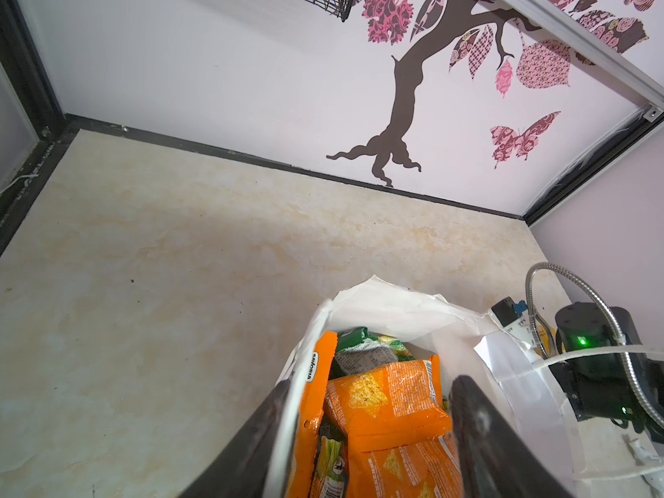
How far does the large orange packet at <414, 471> sit from the gripper fingertips in centimetres? A rough figure will do.
Answer: 18 cm
